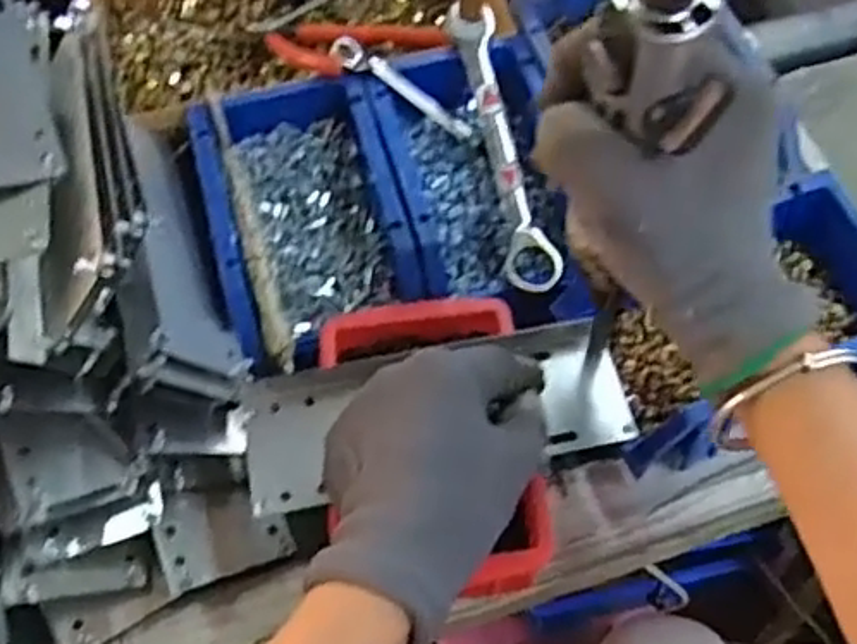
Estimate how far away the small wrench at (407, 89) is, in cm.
57.1
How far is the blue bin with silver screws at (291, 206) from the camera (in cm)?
54.4
